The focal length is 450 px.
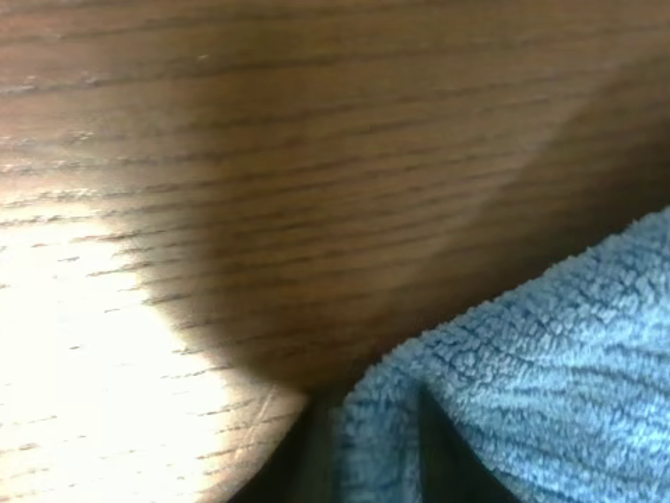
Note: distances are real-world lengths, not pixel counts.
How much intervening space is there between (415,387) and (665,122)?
7.4cm

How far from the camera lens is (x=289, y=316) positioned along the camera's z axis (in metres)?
0.09

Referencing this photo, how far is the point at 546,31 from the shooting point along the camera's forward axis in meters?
0.08

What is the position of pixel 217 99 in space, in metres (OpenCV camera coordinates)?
(-0.019, -0.024, 0.073)

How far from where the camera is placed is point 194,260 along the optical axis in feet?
0.27

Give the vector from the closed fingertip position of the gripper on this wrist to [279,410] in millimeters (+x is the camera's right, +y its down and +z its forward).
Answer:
(-18, 0, 4)

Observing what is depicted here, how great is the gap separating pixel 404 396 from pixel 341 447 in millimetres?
17

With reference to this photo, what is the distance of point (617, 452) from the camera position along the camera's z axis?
0.09 metres

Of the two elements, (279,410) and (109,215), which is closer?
(109,215)

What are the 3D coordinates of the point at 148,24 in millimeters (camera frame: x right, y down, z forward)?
(-27, -33, 67)

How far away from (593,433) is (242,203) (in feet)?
0.28

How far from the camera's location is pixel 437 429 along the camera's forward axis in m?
0.07

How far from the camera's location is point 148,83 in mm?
70

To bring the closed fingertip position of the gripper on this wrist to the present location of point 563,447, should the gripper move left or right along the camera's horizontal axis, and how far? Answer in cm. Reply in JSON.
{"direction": "right", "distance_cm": 4.1}

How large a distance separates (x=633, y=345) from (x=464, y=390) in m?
0.03

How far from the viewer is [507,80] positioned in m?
0.08

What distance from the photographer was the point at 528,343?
0.08m

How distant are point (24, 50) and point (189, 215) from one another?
1.26 inches

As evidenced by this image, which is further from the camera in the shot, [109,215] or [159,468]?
[159,468]

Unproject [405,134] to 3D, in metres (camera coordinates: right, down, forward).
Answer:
(0.013, -0.021, 0.080)

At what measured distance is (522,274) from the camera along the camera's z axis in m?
0.10

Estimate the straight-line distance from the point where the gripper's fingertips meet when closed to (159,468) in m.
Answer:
0.04

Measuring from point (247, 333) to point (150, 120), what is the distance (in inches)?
1.66
